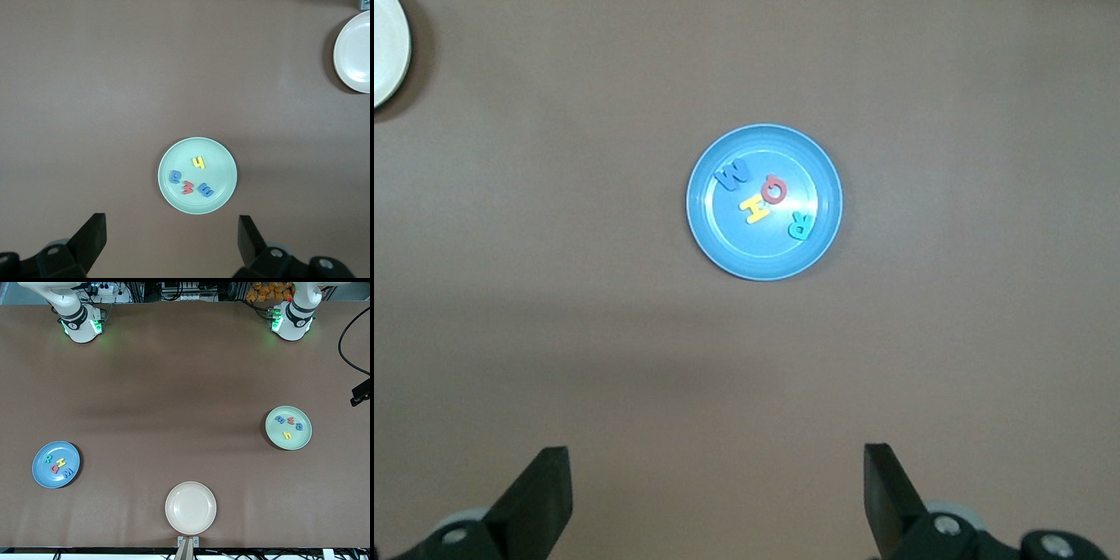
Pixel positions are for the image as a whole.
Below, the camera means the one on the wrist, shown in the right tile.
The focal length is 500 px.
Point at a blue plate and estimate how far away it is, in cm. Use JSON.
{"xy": [742, 252], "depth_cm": 65.5}
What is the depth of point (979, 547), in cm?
9.8
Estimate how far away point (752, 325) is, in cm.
66.4
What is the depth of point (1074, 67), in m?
0.644
